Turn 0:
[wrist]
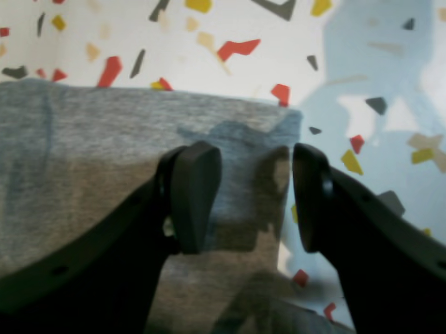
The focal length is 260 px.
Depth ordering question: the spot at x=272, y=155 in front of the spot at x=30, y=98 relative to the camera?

yes

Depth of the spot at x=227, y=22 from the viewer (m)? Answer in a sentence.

It's about 0.129 meters away.

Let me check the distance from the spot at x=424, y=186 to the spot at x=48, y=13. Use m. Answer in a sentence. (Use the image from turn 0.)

That's roughly 0.222 meters.

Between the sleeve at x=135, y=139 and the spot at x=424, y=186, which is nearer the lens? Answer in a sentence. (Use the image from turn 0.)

The spot at x=424, y=186 is nearer.

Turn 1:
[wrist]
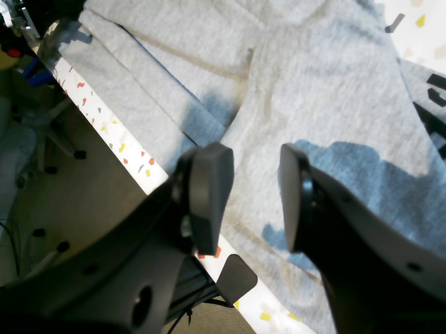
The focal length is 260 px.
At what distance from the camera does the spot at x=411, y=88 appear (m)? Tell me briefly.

Estimated at 0.161 meters.

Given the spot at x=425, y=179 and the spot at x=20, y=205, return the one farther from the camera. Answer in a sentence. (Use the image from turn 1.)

My answer is the spot at x=20, y=205.

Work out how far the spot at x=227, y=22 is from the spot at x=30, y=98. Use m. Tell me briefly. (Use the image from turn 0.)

About 0.124 meters, straight-line.

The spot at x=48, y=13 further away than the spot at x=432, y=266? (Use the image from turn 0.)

yes

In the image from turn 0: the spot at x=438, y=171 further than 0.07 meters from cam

yes

